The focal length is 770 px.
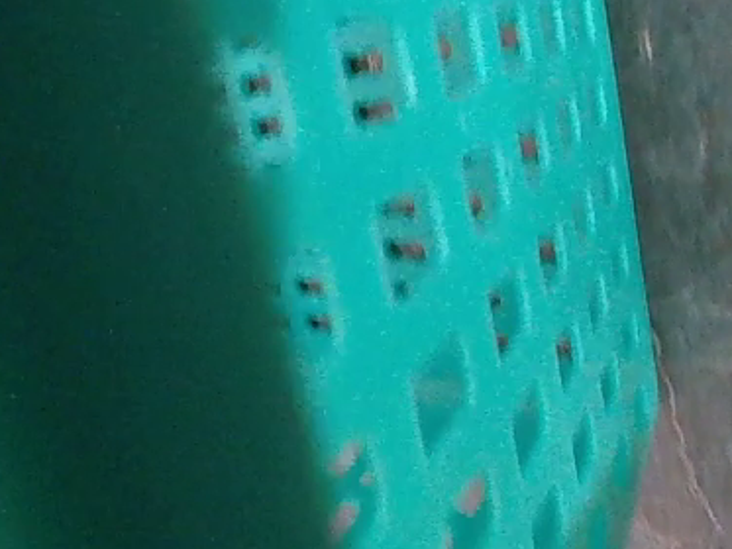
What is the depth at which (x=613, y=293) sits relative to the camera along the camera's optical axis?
10.5cm

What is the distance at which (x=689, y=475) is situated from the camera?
0.126m

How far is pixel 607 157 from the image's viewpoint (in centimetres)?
10.5

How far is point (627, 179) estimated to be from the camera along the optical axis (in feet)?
0.369

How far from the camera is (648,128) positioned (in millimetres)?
109

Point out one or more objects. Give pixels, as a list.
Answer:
- basket wall [407, 255]

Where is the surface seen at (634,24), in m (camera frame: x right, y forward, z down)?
(0.039, 0.105, -0.036)

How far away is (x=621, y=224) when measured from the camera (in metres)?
0.110

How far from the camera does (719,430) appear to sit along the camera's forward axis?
119 millimetres

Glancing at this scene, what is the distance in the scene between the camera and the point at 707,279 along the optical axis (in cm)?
11.2
